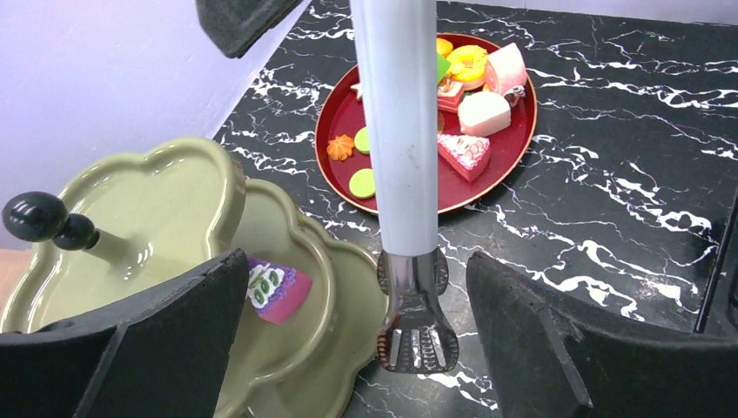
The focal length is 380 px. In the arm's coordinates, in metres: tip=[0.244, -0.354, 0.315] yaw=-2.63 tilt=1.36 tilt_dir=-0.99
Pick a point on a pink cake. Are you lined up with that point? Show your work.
Pink cake: pixel (280, 285)
Where the gripper would land, going straight down: (442, 349)
Gap right in the picture ≈ -0.112 m
Gap up in the picture ≈ 0.035 m
Picture right, in the arm's axes = (cos(yaw), sin(yaw)) = (cos(-2.63), sin(-2.63)) = (-0.872, -0.490)
Picture up, in the arm's axes = (-sin(yaw), cos(yaw)) = (0.490, -0.872)
Move = gap right × picture right + gap up × picture up = -0.112 × (-0.872, -0.490) + 0.035 × (0.490, -0.872) = (0.115, 0.024) m
Goal = tip + move = (0.244, -0.354) + (0.115, 0.024) = (0.359, -0.330) m
Distance to move = √(0.115² + 0.024²) = 0.117 m
Lined up (within 0.02 m)? 0.117 ≥ 0.02, so no
